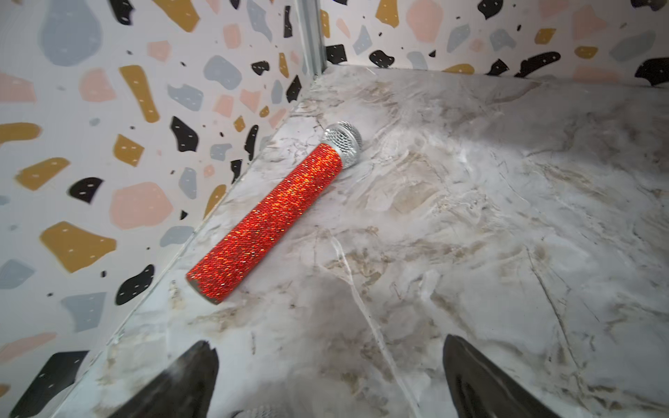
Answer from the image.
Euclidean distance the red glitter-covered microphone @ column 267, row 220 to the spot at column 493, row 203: 23 centimetres
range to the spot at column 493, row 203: 24 centimetres
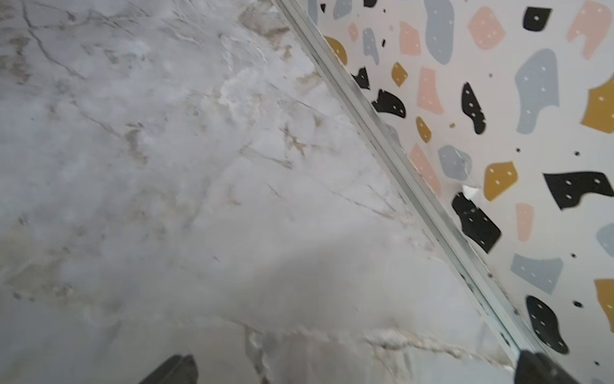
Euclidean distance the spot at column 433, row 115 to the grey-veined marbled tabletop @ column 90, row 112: 27 centimetres
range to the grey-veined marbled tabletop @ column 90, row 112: 25 centimetres
